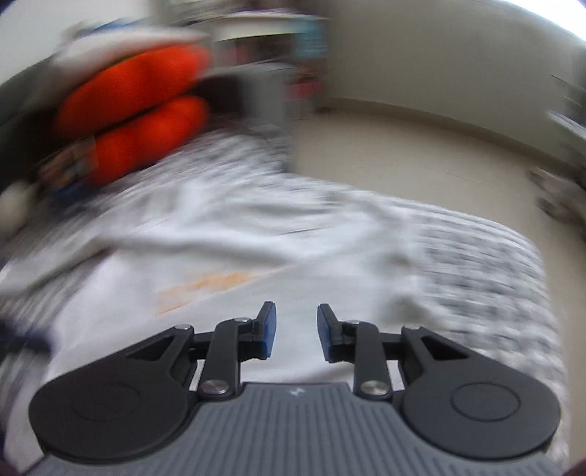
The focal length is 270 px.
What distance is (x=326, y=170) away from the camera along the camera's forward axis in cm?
125.3

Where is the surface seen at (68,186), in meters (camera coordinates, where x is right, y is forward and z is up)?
(-0.427, 0.375, 0.106)

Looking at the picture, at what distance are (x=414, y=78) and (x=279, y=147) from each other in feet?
5.115

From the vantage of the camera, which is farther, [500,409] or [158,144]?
[158,144]

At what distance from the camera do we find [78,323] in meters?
0.208

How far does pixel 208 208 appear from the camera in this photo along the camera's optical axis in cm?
33.0

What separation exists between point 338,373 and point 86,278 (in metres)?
0.297

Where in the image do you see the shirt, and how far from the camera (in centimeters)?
[293, 293], 22.7 centimeters

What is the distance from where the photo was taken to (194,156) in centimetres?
49.0

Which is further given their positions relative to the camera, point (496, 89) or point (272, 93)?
point (496, 89)

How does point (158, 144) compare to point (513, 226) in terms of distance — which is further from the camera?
point (513, 226)

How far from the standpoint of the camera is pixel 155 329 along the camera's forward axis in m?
0.205

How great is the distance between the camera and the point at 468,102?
1.411 m

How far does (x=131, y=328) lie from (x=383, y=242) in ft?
0.819

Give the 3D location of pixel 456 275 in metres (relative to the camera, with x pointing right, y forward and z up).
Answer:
(0.159, 0.233, -0.031)

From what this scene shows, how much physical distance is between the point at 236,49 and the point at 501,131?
1.855m

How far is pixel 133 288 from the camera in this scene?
0.246 meters

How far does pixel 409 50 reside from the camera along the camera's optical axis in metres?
1.388
